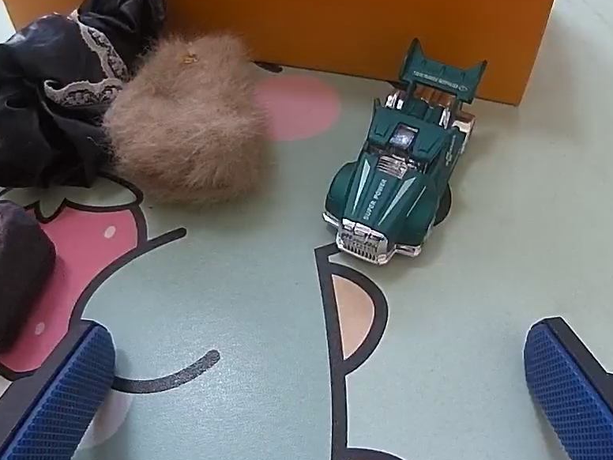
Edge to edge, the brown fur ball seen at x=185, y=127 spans 2.1 inches.
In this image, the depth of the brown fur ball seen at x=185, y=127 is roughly 5.7 inches.
